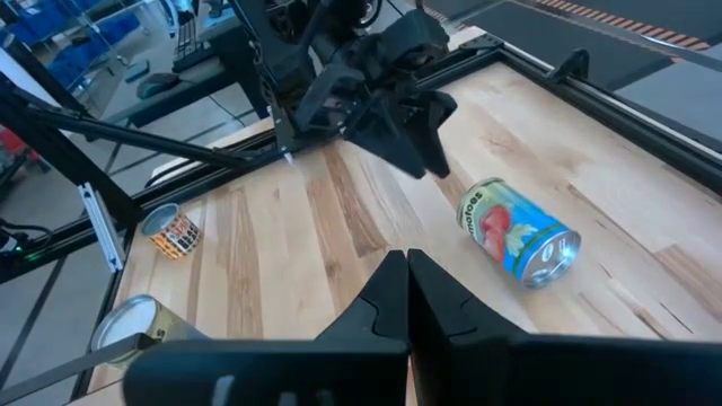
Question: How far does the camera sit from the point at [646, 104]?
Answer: 1702 millimetres

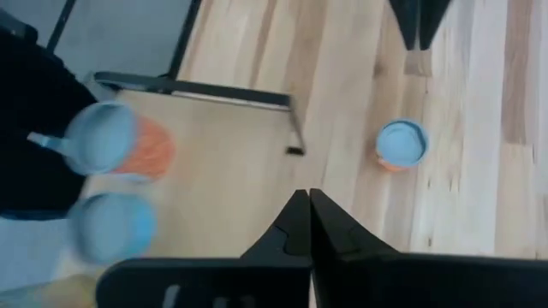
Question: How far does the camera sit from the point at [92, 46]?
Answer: 1750 millimetres

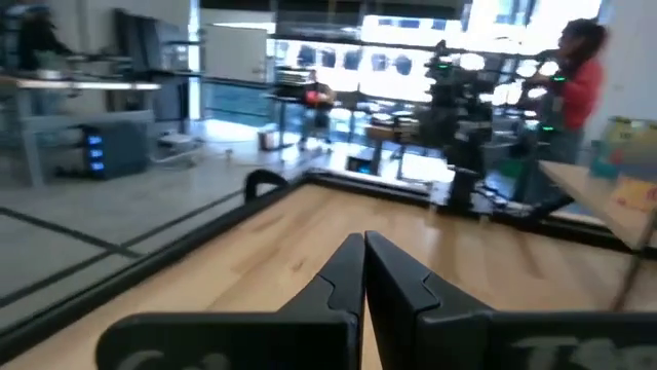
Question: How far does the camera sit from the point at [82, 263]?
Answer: 1788 millimetres

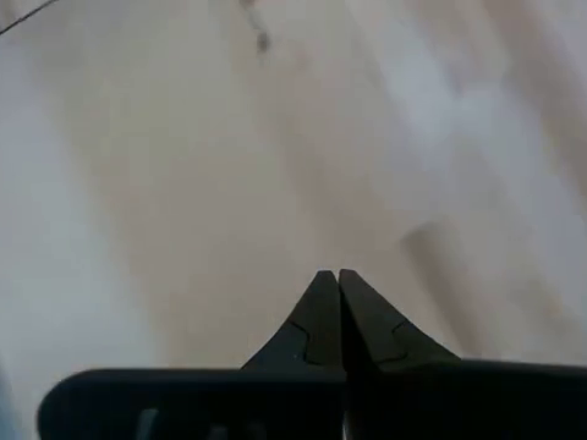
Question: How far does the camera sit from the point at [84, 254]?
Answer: 369 millimetres

